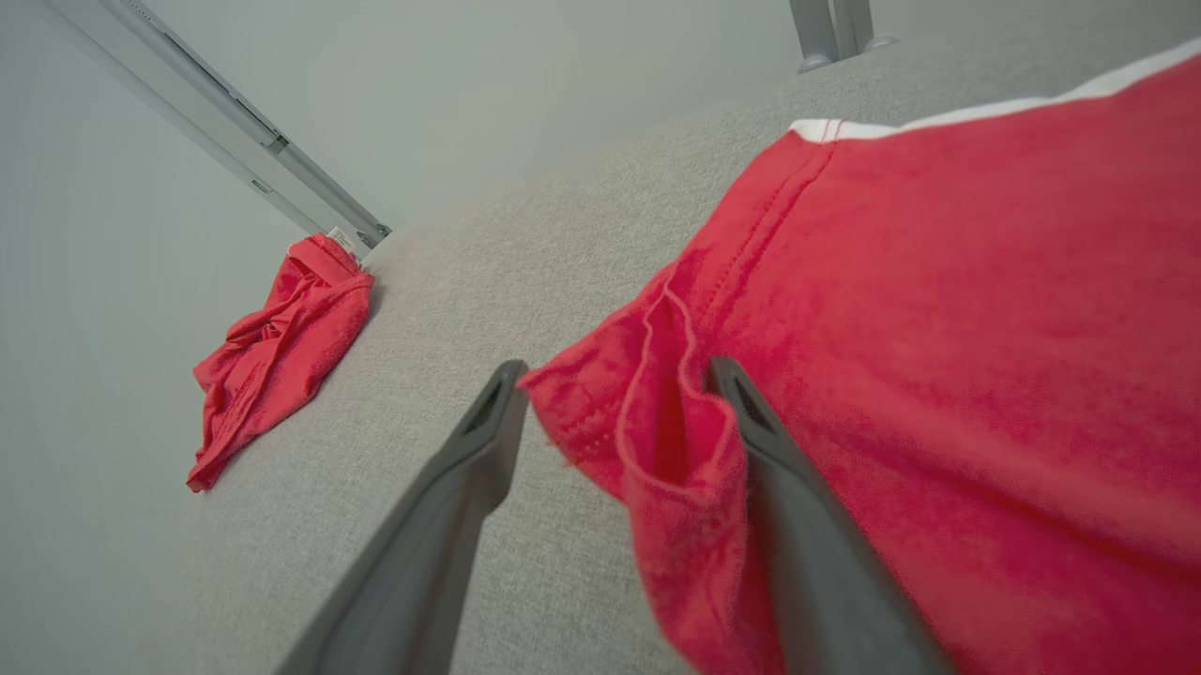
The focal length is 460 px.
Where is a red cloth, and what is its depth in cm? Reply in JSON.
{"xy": [260, 376], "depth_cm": 37.6}
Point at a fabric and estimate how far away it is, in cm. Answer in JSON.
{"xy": [507, 270], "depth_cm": 31.4}
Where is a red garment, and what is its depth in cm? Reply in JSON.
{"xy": [894, 296], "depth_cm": 10.4}
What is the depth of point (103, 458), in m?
0.766
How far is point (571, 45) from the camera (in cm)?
62.3
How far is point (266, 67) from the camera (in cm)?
81.8
